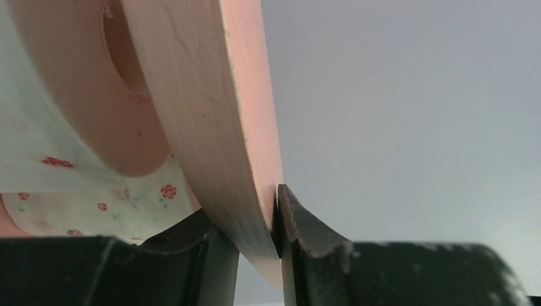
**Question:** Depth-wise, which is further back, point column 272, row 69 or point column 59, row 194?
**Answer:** That's point column 272, row 69.

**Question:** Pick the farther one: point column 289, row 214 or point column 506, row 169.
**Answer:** Looks like point column 506, row 169.

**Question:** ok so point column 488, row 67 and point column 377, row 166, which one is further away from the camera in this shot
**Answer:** Point column 377, row 166 is further.

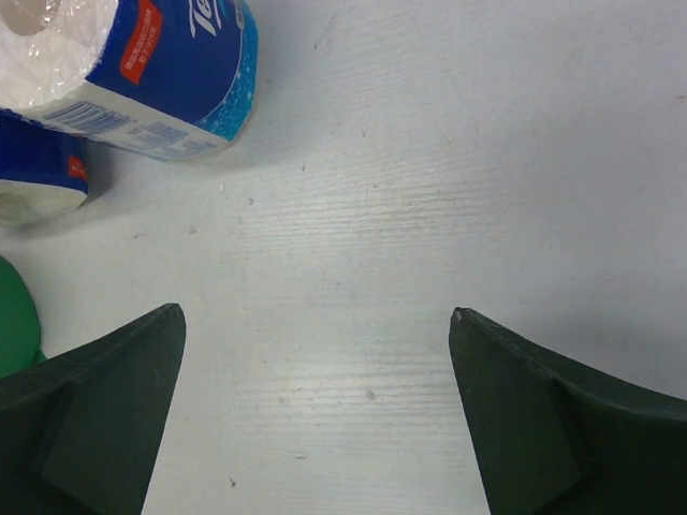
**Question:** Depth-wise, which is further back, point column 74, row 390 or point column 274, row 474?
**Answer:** That's point column 274, row 474.

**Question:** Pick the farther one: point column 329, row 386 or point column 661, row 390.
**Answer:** Looks like point column 329, row 386.

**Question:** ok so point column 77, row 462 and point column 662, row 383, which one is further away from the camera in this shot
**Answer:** Point column 662, row 383 is further.

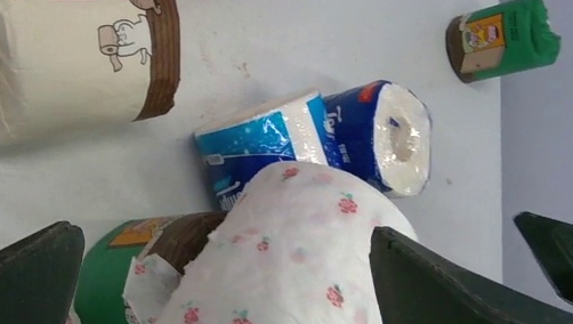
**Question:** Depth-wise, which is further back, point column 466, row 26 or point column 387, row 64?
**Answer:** That's point column 466, row 26.

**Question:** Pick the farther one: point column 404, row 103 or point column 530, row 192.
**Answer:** Looks like point column 530, row 192.

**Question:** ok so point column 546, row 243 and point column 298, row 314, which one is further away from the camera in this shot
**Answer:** Point column 546, row 243 is further.

